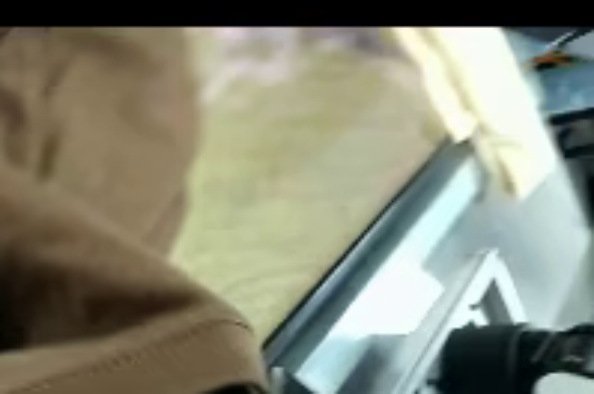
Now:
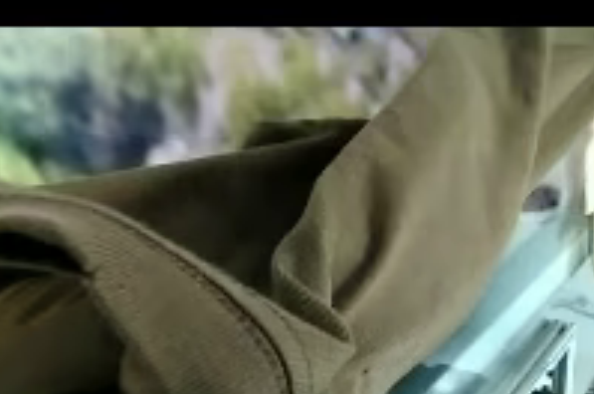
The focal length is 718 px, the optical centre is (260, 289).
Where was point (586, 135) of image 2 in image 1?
[423, 69]
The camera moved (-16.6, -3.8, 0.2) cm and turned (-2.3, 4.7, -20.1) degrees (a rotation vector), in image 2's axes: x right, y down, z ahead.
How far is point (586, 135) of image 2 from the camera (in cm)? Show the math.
In image 1: (423, 69)
Lens distortion: small
With the camera's turn undone = (423, 69) rotated by (2.3, -4.7, 20.1) degrees = (434, 101)
Disparity in x = 434 - 586 = -152 px
Pixels from centre = 434 - 260 = 174 px
Depth = (focal length · move right - pixels from centre · move ahead) / disparity = (718 · (-16.6) - 174 · 0.2) / (-152) = (-11918.8 - 34.8) / (-152) = -11953.6 / (-152) = 78.6 cm
